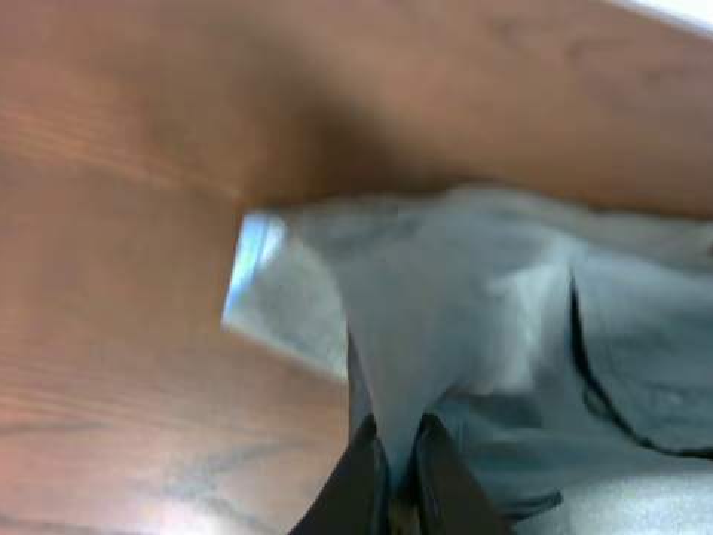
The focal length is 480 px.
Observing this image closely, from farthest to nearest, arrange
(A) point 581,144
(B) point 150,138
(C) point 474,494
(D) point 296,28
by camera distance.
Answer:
(A) point 581,144, (D) point 296,28, (B) point 150,138, (C) point 474,494

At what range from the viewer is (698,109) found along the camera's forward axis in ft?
1.782

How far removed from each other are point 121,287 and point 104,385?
7.2 cm

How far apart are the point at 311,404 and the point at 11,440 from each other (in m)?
0.200

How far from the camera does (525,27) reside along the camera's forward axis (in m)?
0.514

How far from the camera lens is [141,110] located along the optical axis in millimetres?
411

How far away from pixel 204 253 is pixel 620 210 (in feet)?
1.354

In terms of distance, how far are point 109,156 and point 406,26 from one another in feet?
0.991

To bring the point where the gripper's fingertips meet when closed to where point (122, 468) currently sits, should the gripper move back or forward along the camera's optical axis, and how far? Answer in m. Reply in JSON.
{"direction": "forward", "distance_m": 0.257}

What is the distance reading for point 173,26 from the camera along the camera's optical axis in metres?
0.433

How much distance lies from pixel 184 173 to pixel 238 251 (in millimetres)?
78

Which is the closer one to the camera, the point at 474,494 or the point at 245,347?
the point at 474,494

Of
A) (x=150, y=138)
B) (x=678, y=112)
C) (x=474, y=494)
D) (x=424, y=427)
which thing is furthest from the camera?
(x=678, y=112)

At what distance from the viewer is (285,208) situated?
16.38 inches

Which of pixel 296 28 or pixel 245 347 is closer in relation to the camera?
pixel 245 347

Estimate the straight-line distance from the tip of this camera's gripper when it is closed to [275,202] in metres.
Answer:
0.341

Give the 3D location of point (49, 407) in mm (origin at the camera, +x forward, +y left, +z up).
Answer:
(352, 211, -97)

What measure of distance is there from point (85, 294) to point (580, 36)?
559 millimetres

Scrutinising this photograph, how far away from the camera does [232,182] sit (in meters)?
0.413

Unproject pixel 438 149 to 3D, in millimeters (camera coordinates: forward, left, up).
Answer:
(458, -80, 113)

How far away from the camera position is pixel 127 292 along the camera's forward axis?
0.378m

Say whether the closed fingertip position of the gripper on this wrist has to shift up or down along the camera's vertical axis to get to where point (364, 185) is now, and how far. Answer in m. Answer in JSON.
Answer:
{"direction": "up", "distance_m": 0.108}

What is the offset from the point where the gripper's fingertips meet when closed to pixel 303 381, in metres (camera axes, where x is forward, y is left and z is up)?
(0.293, 0.049, -0.056)

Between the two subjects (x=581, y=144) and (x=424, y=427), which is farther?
(x=581, y=144)

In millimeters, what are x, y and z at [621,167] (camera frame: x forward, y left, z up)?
(500, -289, 110)

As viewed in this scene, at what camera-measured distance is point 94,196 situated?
38.9cm

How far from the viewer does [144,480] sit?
1.156 feet
